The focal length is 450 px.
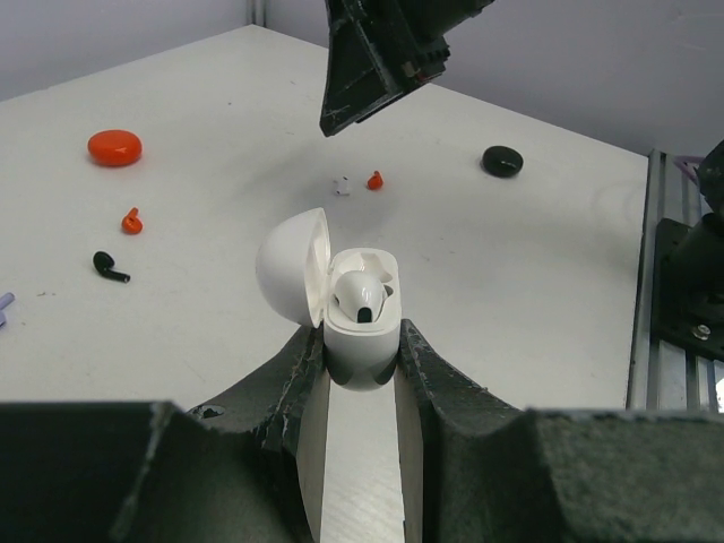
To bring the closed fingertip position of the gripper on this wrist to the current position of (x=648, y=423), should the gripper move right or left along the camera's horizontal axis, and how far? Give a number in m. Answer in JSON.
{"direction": "right", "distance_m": 0.021}

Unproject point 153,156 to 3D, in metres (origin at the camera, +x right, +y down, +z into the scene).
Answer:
(-0.221, -0.126, 0.465)

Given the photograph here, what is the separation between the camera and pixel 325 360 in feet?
0.396

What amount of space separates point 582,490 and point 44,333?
1.172ft

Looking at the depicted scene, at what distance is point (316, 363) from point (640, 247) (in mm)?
484

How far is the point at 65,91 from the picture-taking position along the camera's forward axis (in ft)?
1.775

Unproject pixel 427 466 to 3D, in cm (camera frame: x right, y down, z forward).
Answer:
(0.9, 2.8, 6.4)

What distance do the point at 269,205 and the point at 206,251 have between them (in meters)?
0.085

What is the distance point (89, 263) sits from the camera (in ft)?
1.147

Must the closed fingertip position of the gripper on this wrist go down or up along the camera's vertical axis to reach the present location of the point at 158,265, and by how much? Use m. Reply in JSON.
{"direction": "up", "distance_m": 0.027}

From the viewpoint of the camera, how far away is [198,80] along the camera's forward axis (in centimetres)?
60.9

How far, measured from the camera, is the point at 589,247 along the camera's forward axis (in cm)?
45.9

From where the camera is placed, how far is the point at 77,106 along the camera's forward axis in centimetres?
51.7

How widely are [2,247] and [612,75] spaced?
2.473ft

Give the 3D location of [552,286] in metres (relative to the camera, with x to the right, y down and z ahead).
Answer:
(0.175, 0.010, 0.406)

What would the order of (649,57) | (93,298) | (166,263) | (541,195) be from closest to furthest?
(93,298) < (166,263) < (541,195) < (649,57)

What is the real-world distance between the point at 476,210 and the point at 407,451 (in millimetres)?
410

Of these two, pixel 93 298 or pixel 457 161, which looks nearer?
pixel 93 298

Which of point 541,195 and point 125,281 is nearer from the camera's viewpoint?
point 125,281

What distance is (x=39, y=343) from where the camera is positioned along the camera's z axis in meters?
0.294

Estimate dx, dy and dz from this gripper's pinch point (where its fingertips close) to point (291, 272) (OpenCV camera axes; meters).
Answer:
(-0.018, -0.019, -0.036)

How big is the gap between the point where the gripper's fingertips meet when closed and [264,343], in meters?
0.187

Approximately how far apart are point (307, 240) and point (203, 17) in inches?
30.58

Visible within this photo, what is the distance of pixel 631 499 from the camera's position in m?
0.030

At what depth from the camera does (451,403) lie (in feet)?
0.260

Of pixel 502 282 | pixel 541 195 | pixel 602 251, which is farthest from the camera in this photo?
pixel 541 195

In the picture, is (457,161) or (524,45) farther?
(524,45)
